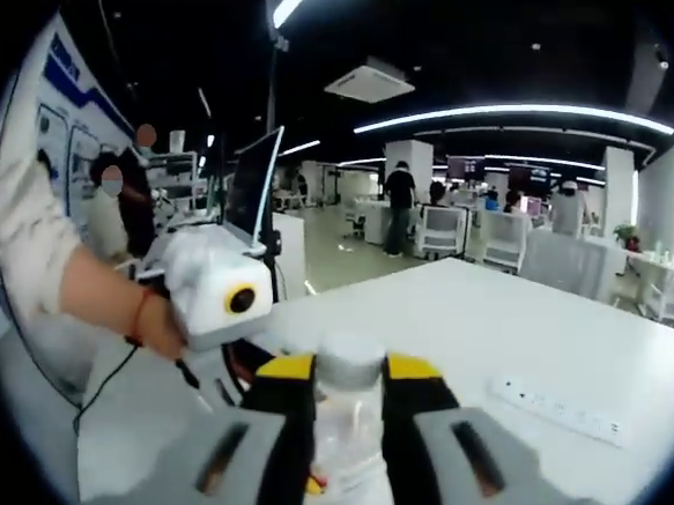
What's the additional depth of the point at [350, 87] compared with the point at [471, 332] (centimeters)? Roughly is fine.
Approx. 230 cm
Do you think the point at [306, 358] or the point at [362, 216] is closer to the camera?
The point at [306, 358]
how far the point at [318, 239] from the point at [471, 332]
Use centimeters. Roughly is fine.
Approx. 429 cm
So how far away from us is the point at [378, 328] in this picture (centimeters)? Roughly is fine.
Approx. 46 cm
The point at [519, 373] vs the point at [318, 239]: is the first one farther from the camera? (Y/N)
N
